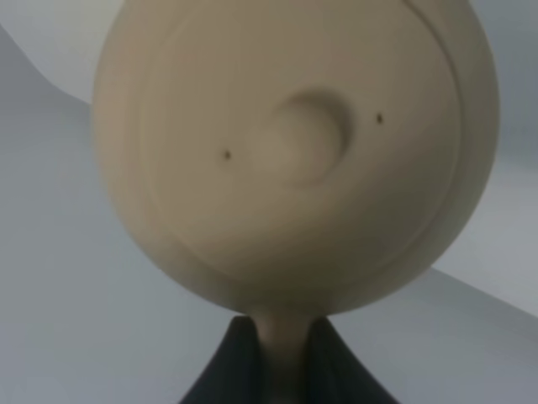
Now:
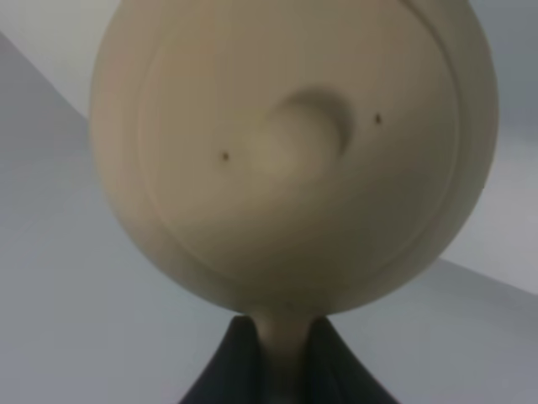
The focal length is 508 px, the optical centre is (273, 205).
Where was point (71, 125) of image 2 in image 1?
[26, 82]
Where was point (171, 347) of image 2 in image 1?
[111, 320]
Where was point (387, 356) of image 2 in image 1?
hidden
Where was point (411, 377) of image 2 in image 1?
hidden
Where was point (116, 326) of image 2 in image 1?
[55, 295]
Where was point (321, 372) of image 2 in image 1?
on the gripper
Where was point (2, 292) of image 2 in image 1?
out of view
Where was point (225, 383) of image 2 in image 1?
on the gripper
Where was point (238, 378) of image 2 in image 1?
on the gripper
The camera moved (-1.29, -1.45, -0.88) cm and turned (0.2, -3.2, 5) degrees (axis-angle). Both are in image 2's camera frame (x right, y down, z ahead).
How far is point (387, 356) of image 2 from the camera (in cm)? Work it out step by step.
Same point in image 1: hidden, so can't triangulate
Depth: about 37.4 cm
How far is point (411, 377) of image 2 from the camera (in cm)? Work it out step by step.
Same point in image 1: hidden, so can't triangulate
Depth: about 36.7 cm
